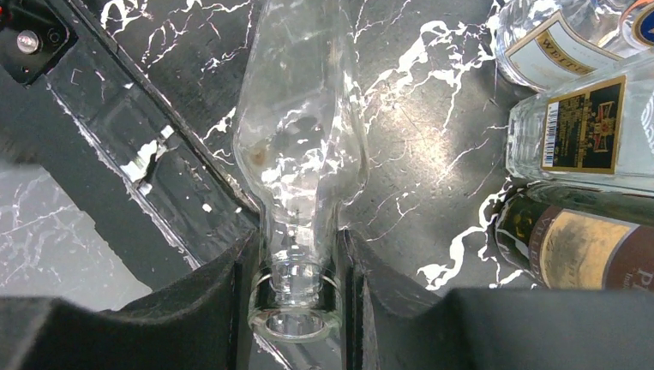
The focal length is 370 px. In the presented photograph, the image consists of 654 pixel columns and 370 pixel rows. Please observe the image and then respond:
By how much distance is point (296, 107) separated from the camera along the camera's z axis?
138mm

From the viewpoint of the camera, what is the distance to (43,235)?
13.41 inches

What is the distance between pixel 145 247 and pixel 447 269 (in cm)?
26.8

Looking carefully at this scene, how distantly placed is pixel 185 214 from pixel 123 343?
0.302 metres

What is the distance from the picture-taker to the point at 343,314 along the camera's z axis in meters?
0.117

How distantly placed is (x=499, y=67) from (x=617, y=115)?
0.464 ft

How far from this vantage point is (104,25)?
0.323 m

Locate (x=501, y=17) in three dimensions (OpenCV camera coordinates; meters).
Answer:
(0.132, -0.128, 0.285)

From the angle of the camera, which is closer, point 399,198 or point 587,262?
point 587,262

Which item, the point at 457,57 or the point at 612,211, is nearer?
the point at 612,211

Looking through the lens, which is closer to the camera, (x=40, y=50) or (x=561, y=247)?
(x=561, y=247)

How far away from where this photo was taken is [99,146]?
0.330 metres

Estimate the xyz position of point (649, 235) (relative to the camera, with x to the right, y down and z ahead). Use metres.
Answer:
(0.132, 0.021, 0.152)

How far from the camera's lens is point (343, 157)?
14.1 cm

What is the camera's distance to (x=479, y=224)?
309 millimetres

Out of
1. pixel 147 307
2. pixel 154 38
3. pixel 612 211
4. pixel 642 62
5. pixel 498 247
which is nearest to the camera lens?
pixel 147 307

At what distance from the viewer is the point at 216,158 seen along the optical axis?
32.2cm

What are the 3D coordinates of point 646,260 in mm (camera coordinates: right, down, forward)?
(126, 30, 147)

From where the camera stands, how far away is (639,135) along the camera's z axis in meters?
0.157

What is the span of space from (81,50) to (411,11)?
290mm

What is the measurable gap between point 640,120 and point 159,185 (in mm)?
332

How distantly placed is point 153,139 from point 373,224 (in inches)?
8.17

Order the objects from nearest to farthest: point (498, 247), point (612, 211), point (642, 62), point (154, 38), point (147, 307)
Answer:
point (147, 307), point (642, 62), point (612, 211), point (498, 247), point (154, 38)
